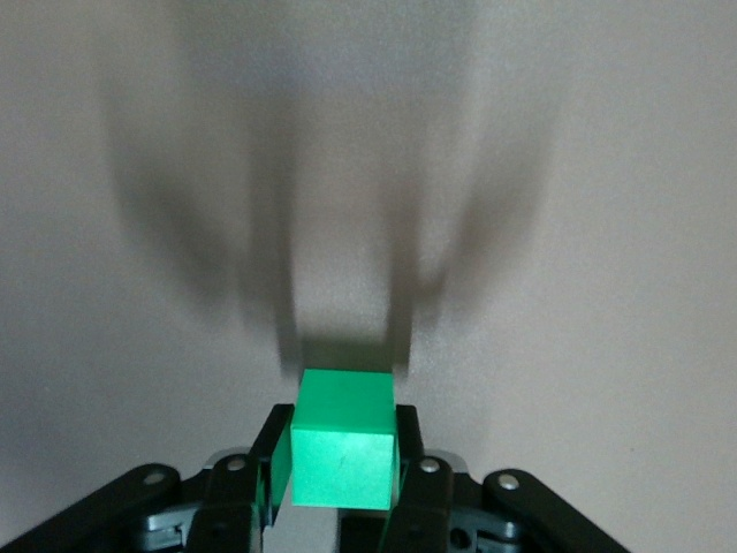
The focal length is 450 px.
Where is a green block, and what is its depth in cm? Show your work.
Position in the image: (343, 423)
Edges: (342, 506), (347, 371)
Size in pixels = sqrt((347 - 342)^2 + (506 - 371)^2) = 135 px
Actual size ≈ 4.7 cm
Distance = focal length * actual size / size in pixels = 450 * 4.7 / 135 = 15.7 cm
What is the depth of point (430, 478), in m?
0.112
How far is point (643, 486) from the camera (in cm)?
19.6
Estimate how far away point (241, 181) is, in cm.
15.1
